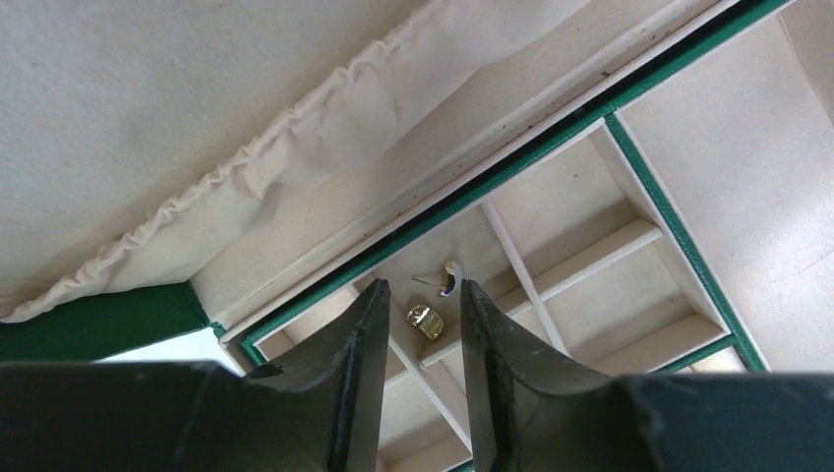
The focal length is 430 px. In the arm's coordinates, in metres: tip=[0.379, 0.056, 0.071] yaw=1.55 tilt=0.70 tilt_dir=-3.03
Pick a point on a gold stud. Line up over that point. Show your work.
Gold stud: pixel (424, 319)
Spot straight below the gripper: (427, 280)
Error right in the picture ≈ -0.001 m
Error up in the picture ≈ -0.015 m
Picture right, in the arm's axes = (cos(yaw), sin(yaw)) = (cos(1.55), sin(1.55)) = (0.021, 1.000)
Picture up, in the arm's axes = (-sin(yaw), cos(yaw)) = (-1.000, 0.021)
Move = error right × picture right + error up × picture up = -0.001 × (0.021, 1.000) + (-0.015) × (-1.000, 0.021) = (0.015, -0.001) m
Goal = tip + move = (0.379, 0.056) + (0.015, -0.001) = (0.394, 0.055) m
Length of the move = √(0.015² + (-0.001)²) = 0.015 m
Already lined up (within 0.02 m)? 0.015 < 0.02, so yes
